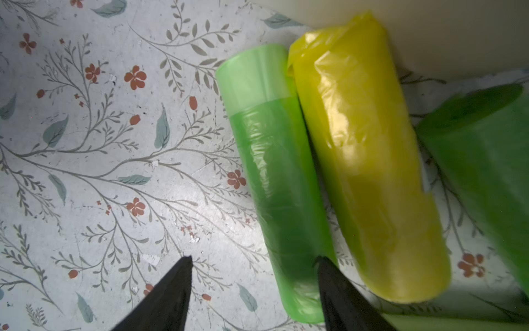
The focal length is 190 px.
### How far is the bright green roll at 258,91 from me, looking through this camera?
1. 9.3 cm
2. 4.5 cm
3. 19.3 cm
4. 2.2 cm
1

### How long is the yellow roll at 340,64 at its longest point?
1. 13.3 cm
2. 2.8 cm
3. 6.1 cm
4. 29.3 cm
1

